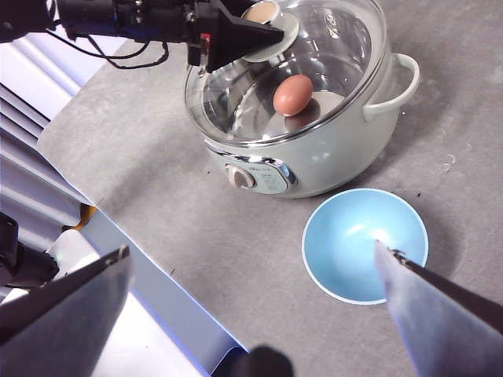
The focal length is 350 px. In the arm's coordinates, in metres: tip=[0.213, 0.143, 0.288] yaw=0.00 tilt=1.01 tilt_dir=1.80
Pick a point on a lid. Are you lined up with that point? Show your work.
Lid: pixel (346, 46)
Spot straight below the gripper: (351, 364)
Offset right in the picture: about 0.057 m
Offset up in the picture: about 0.339 m
Picture right, in the arm's axes = (cos(yaw), sin(yaw)) = (cos(0.00), sin(0.00)) = (1.000, 0.000)
Picture up, in the arm's axes = (-sin(yaw), cos(yaw)) = (0.000, 1.000)
Move = offset right * picture right + offset up * picture up = 0.057 * (1.000, 0.000) + 0.339 * (0.000, 1.000) = (0.057, 0.339) m
New position = tip + move = (0.213, 0.143) + (0.057, 0.339) = (0.270, 0.482) m
Length of the move = sqrt(0.057^2 + 0.339^2) = 0.344 m
Lined up (within 0.02 m)? 0.344 >= 0.02, so no
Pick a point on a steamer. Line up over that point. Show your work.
Steamer: pixel (330, 157)
Spot straight below the gripper: (351, 364)
Offset right in the picture: about 0.017 m, ignoring height (the point only appears left of the landing spot because of the viewpoint)
Offset up in the picture: about 0.182 m
Picture right, in the arm's axes = (cos(yaw), sin(yaw)) = (cos(0.00), sin(0.00)) = (1.000, 0.000)
Picture up, in the arm's axes = (-sin(yaw), cos(yaw)) = (0.000, 1.000)
Move = offset right * picture right + offset up * picture up = 0.017 * (1.000, 0.000) + 0.182 * (0.000, 1.000) = (0.017, 0.182) m
New position = tip + move = (0.213, 0.143) + (0.017, 0.182) = (0.230, 0.325) m
Length of the move = sqrt(0.017^2 + 0.182^2) = 0.183 m
Lined up already (within 0.02 m)? 0.183 >= 0.02, so no
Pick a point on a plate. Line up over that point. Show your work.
Plate: pixel (313, 259)
Spot straight below the gripper: (351, 364)
Offset right in the picture: about -0.020 m
Offset up in the picture: about 0.098 m
Picture right, in the arm's axes = (cos(yaw), sin(yaw)) = (cos(0.00), sin(0.00)) = (1.000, 0.000)
Picture up, in the arm's axes = (-sin(yaw), cos(yaw)) = (0.000, 1.000)
Move = offset right * picture right + offset up * picture up = -0.020 * (1.000, 0.000) + 0.098 * (0.000, 1.000) = (-0.020, 0.098) m
New position = tip + move = (0.213, 0.143) + (-0.020, 0.098) = (0.193, 0.241) m
Length of the move = sqrt((-0.020)^2 + 0.098^2) = 0.100 m
Lined up already (within 0.02 m)? 0.100 >= 0.02, so no
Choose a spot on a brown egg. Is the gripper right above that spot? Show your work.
Brown egg: pixel (292, 94)
Spot straight below the gripper: (351, 364)
Offset right in the picture: about -0.017 m
Offset up in the picture: about 0.291 m
Picture right, in the arm's axes = (cos(yaw), sin(yaw)) = (cos(0.00), sin(0.00)) = (1.000, 0.000)
Picture up, in the arm's axes = (-sin(yaw), cos(yaw)) = (0.000, 1.000)
Move = offset right * picture right + offset up * picture up = -0.017 * (1.000, 0.000) + 0.291 * (0.000, 1.000) = (-0.017, 0.291) m
New position = tip + move = (0.213, 0.143) + (-0.017, 0.291) = (0.196, 0.434) m
Length of the move = sqrt((-0.017)^2 + 0.291^2) = 0.291 m
Lined up (within 0.02 m)? 0.291 >= 0.02, so no
